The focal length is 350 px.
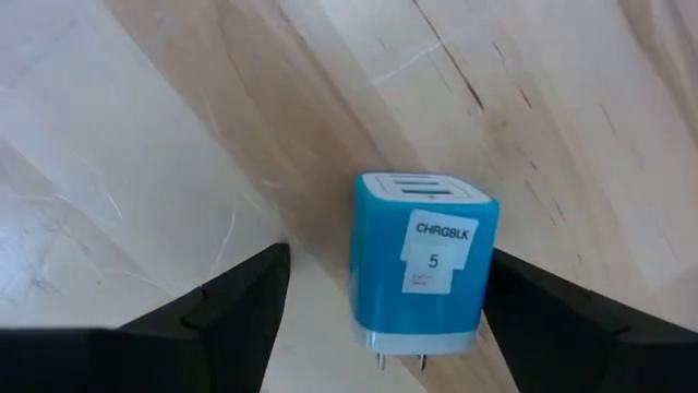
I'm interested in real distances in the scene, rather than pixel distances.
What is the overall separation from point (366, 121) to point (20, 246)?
0.11 metres

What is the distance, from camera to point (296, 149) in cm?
10.2

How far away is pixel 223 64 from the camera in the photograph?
0.307ft

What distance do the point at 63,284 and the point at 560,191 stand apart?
15.9 centimetres

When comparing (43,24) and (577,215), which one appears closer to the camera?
(43,24)

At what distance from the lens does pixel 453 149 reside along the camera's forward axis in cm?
10.7

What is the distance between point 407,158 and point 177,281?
0.08m

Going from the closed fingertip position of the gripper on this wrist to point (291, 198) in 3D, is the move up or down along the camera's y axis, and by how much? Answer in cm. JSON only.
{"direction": "up", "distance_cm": 1.9}

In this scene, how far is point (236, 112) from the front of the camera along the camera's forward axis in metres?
0.10

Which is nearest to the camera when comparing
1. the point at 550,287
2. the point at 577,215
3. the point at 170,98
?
the point at 550,287

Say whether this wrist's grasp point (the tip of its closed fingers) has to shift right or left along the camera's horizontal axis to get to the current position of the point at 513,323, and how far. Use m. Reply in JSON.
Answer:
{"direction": "right", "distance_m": 0.029}

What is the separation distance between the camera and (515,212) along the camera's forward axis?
116 mm

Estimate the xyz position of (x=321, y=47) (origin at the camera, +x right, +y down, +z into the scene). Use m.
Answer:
(-0.008, -0.041, 0.095)

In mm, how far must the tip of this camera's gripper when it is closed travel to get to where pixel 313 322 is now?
35

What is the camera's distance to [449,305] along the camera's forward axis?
8.2 cm

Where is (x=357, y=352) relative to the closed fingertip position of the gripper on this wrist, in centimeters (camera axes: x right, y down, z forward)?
(-0.8, 3.6, 1.7)

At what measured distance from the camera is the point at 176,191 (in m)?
0.10

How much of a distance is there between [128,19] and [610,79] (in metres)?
0.14

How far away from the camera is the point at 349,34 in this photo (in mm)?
95

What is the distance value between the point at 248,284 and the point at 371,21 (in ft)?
0.24

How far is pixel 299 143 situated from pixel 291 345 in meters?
0.07

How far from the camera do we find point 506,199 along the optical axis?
0.11 m

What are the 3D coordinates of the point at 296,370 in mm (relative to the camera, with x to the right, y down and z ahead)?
(-19, 62, 126)

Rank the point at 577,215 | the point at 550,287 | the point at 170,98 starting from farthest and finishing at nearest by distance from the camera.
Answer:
1. the point at 577,215
2. the point at 170,98
3. the point at 550,287

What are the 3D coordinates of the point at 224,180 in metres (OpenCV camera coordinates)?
(-0.037, -0.005, 0.103)

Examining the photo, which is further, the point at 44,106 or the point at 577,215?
the point at 577,215

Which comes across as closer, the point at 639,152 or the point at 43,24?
the point at 43,24
